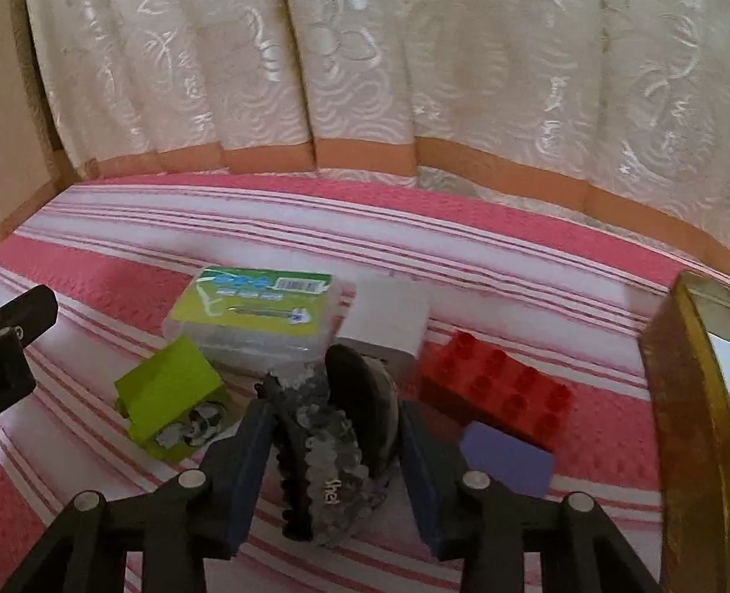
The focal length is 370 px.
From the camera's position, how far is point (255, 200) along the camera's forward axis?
0.964 ft

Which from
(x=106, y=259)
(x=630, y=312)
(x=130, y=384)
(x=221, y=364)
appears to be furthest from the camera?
(x=106, y=259)

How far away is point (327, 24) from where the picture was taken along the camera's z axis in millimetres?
211

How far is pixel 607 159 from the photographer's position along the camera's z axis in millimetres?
241

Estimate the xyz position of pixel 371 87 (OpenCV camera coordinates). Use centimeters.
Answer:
(0.8, -15.9, 24.6)

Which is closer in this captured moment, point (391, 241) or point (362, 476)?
point (362, 476)

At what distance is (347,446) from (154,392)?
7.7cm

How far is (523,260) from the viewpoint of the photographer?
0.233 metres

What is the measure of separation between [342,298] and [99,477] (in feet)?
0.513

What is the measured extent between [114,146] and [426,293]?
41.4 cm

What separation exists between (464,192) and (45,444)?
360mm

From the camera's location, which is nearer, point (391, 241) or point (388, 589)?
point (388, 589)

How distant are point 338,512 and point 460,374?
7.5cm

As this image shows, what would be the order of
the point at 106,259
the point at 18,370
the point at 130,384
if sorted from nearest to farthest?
1. the point at 18,370
2. the point at 130,384
3. the point at 106,259

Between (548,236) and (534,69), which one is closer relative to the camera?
(534,69)

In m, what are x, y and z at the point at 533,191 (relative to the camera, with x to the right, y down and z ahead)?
(0.144, -0.090, 0.278)

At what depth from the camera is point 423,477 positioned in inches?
3.27

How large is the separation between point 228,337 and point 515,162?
256 mm

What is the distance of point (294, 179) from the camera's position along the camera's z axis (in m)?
0.319

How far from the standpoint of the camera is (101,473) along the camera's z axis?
116 millimetres

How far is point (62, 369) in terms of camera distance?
15.7 centimetres

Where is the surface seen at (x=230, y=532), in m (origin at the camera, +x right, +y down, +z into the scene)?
(-0.028, 0.051, 0.062)

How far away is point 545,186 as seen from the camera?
0.892 feet
